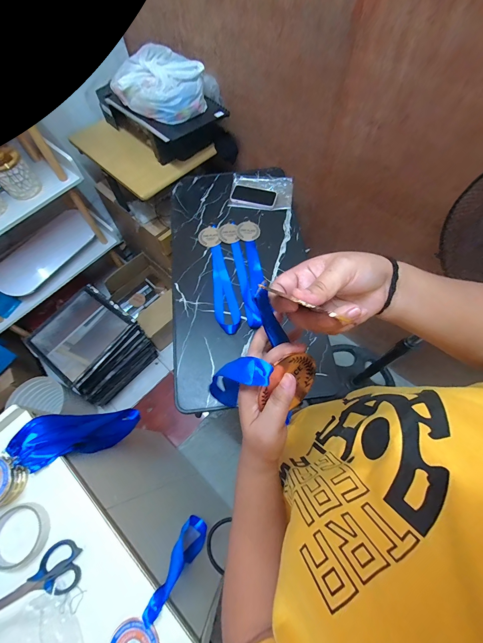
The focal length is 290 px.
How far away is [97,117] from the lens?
1241mm

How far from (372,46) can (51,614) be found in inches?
48.62

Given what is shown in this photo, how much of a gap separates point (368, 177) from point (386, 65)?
266 mm

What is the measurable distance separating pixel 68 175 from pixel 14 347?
73.8 cm

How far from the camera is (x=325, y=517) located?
23.3 centimetres

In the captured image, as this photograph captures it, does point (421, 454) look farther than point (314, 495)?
No

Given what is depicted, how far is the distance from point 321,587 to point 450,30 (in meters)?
0.92

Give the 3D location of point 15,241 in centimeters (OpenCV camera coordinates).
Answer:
(-100.6, -35.6, 127.3)

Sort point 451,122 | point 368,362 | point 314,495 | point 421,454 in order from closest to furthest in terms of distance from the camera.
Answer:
point 421,454 → point 314,495 → point 451,122 → point 368,362

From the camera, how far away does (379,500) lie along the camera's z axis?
227 mm

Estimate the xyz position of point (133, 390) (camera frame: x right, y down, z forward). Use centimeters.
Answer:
(-56.2, 35.9, 148.7)

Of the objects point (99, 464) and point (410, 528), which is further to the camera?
point (99, 464)

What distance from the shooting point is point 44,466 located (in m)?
0.53

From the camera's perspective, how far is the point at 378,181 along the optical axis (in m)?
0.86

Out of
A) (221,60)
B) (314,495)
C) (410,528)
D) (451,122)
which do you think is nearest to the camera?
(410,528)

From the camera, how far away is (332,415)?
0.40m

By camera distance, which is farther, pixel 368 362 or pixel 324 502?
pixel 368 362

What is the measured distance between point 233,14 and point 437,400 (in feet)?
3.72

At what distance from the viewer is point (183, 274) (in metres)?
0.85

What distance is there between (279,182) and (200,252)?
0.38m

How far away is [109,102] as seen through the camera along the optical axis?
1.00 meters

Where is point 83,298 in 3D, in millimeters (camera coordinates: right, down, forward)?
(-771, -110, 1395)

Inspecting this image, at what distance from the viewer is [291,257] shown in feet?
2.82
